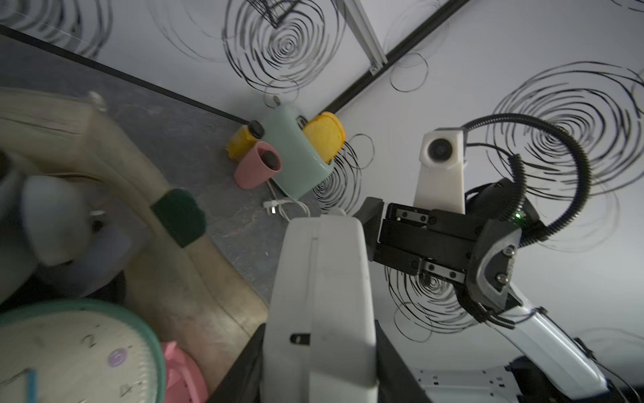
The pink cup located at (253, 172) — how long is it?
Roughly 12.1 cm.
